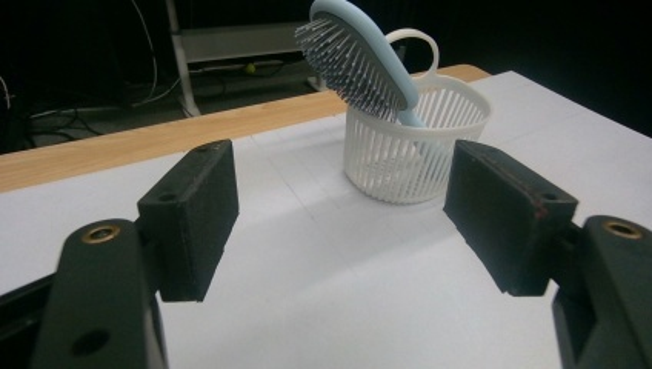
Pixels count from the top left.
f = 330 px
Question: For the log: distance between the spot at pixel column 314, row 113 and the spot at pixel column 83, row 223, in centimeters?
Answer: 32 cm

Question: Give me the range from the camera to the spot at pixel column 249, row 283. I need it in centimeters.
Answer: 26 cm

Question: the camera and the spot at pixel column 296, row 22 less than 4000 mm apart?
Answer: yes

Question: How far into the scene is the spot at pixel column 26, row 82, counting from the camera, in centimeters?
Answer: 144 cm

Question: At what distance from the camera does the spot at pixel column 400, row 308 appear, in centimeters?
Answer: 26 cm

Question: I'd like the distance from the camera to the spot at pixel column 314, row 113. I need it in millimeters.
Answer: 495 mm

